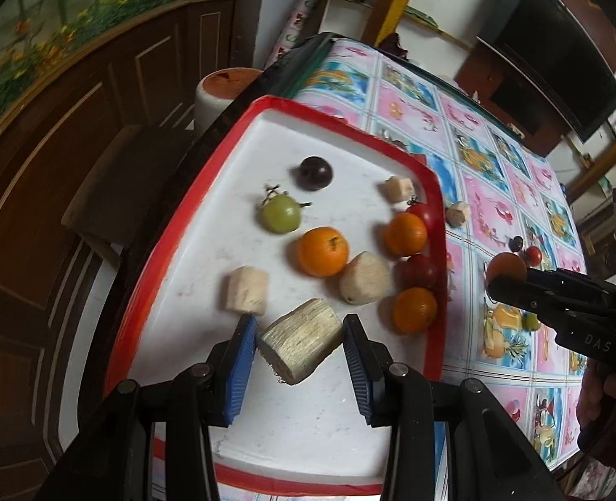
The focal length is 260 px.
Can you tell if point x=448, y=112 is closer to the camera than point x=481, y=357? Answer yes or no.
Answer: No.
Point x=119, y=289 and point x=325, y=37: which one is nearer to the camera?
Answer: Point x=119, y=289.
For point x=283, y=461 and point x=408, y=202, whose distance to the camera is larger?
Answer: Point x=408, y=202.
